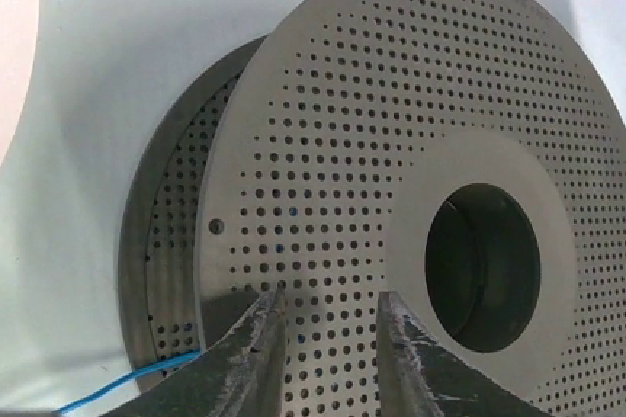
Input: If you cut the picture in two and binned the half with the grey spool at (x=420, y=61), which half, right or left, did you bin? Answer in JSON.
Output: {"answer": "right"}
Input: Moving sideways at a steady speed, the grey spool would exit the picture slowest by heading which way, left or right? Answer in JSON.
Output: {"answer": "left"}
